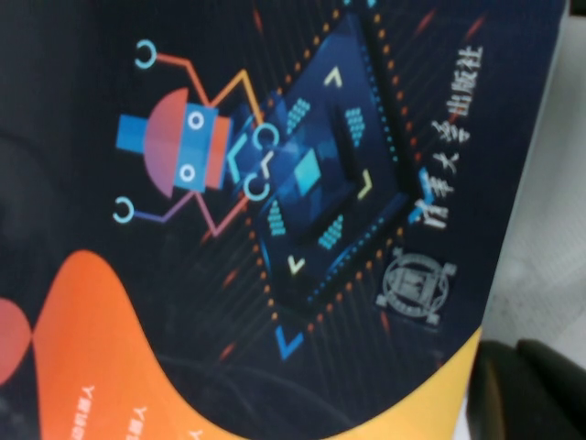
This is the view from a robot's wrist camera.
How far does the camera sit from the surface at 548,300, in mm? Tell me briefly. Maybe 122 mm.
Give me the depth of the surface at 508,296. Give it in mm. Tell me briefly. I'd say 125 mm.
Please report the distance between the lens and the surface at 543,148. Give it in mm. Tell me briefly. Close to 122 mm.
